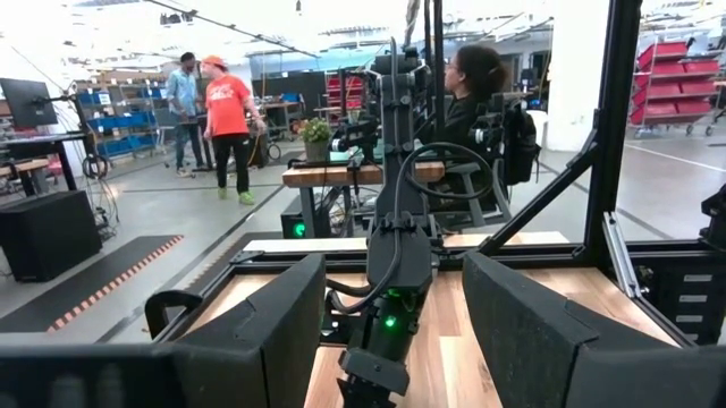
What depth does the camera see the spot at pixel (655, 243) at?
It's roughly 72.5 centimetres from the lens.
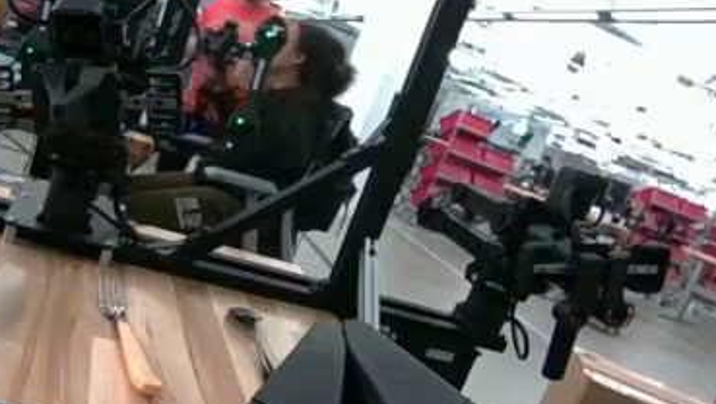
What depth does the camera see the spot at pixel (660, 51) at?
It's roughly 483.2 centimetres from the lens.
